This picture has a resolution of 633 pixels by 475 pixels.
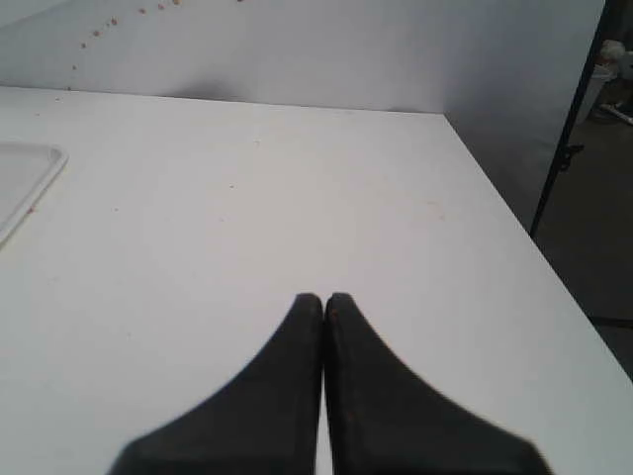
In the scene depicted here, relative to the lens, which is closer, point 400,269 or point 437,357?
point 437,357

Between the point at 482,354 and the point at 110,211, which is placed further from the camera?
the point at 110,211

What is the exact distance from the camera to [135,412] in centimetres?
28.4

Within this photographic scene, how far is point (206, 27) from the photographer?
636mm

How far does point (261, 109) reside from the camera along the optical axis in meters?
0.68

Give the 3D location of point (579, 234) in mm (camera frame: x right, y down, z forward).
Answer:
(1017, 61, 1901)

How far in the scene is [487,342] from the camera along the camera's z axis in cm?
35.7

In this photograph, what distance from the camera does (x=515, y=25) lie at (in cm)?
64.1

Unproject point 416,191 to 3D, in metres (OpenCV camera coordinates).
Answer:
(0.110, -0.029, 0.531)

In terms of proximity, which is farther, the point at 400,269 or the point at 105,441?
the point at 400,269

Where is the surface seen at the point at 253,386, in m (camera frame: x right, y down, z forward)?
(-0.009, 0.025, 0.074)

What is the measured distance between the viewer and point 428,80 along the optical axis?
2.267ft

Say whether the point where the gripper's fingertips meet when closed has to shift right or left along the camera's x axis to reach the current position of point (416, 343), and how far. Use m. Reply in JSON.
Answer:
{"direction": "right", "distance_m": 0.070}

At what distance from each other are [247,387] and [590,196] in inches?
95.91

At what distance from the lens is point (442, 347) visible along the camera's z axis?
34.8cm

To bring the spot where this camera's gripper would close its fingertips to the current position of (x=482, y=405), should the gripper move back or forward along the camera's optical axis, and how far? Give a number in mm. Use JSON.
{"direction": "forward", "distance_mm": 191}

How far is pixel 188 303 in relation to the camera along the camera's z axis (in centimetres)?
35.9

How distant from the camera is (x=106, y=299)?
1.163 feet

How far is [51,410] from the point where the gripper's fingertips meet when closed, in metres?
0.23

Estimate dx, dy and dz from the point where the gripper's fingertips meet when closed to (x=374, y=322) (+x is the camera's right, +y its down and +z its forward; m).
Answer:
(0.042, 0.043, 0.242)

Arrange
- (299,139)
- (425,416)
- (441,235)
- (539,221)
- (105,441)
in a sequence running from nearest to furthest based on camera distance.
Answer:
(425,416) → (105,441) → (441,235) → (299,139) → (539,221)

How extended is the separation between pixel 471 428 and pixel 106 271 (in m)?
0.36

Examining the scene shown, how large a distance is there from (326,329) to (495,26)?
653mm

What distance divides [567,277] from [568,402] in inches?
59.63

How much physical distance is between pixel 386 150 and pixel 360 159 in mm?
45

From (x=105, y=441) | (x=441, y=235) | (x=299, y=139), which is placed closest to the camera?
(x=105, y=441)
